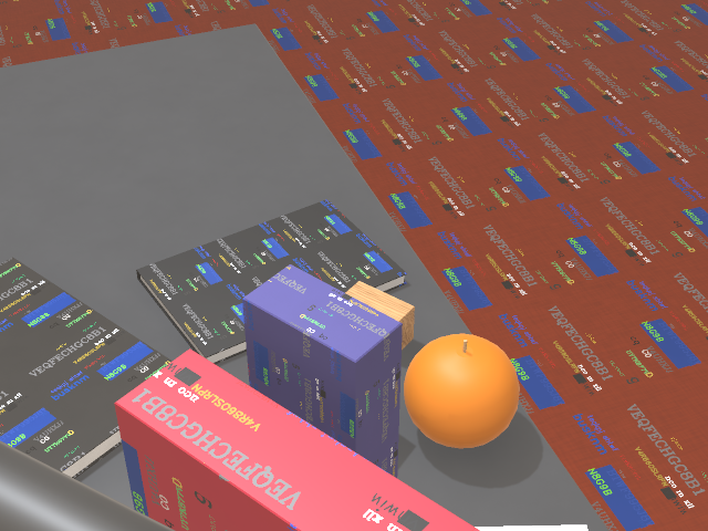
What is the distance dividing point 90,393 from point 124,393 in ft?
0.084

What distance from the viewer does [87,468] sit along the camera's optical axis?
0.800 m

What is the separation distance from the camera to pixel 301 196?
106.4 centimetres

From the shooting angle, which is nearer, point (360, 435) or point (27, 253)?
point (360, 435)

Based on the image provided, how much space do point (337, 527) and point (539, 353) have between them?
1632mm

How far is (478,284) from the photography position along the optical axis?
91.73 inches

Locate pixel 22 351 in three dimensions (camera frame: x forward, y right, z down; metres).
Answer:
(0.874, -0.257, 0.067)

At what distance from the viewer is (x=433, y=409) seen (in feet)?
2.541

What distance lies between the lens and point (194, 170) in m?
1.098

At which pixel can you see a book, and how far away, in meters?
[251,258], 0.971 meters

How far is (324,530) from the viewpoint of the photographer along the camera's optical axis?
1.890 ft

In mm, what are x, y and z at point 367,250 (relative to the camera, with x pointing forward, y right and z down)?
(979, 12, -13)

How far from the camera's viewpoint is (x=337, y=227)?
1.006 m

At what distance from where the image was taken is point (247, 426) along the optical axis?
0.633 metres

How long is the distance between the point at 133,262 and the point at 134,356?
0.139 m

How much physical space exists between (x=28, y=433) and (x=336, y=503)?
1.026 ft

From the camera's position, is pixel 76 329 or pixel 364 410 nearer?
pixel 364 410

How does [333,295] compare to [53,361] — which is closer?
[333,295]
